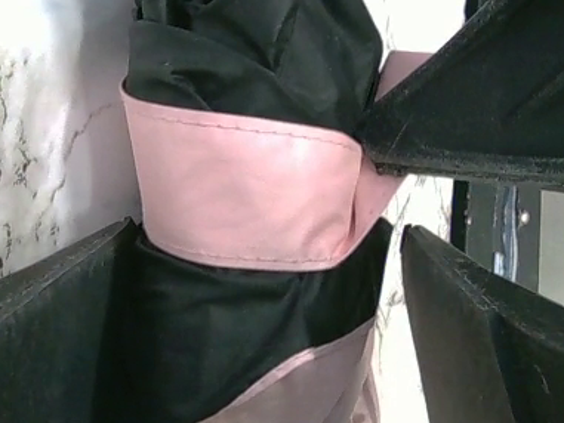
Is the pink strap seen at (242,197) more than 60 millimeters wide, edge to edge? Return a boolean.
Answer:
False
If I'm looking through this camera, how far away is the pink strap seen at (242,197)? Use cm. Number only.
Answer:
12
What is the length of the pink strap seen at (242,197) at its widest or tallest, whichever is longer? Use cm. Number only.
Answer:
6
